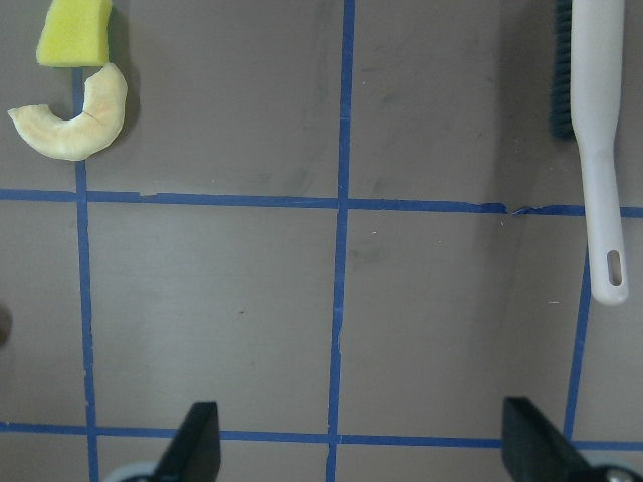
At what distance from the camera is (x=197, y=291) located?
45.1 cm

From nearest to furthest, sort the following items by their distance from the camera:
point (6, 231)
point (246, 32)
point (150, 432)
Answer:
1. point (246, 32)
2. point (6, 231)
3. point (150, 432)

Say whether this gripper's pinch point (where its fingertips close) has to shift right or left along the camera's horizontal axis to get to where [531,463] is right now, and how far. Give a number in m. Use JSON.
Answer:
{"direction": "right", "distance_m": 0.044}

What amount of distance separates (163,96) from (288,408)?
0.32 m

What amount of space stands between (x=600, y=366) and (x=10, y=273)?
0.59 m

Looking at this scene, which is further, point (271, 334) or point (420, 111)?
point (271, 334)

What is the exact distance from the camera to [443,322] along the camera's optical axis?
454 millimetres

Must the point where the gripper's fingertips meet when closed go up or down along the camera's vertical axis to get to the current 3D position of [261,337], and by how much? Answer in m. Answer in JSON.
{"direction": "down", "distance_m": 0.039}

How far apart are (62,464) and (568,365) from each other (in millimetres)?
528

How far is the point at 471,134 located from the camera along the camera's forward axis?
16.76 inches

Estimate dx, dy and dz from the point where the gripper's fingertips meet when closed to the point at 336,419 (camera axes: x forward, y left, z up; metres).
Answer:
(0.312, 0.002, -0.124)

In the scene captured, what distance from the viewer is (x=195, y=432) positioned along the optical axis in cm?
12.4

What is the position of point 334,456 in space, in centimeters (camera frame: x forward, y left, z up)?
(47.8, -0.7, -22.5)

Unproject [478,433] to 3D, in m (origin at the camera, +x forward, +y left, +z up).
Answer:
(0.472, -0.154, -0.199)

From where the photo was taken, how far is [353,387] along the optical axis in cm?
46.6

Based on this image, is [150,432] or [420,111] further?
[150,432]

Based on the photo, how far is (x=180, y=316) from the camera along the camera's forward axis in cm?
45.6

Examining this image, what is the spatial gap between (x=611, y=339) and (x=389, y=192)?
0.27m

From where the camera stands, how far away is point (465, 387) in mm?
465

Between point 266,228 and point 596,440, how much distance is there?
398 mm

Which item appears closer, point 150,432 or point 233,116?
point 233,116

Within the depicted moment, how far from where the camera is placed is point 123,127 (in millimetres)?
428

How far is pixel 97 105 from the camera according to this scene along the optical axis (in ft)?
1.31

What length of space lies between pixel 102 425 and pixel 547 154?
512 mm

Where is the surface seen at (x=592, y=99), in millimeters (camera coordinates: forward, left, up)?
(367, -210, 110)

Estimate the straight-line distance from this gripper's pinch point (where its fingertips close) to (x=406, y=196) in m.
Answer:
0.30

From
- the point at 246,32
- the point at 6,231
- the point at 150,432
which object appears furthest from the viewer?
the point at 150,432
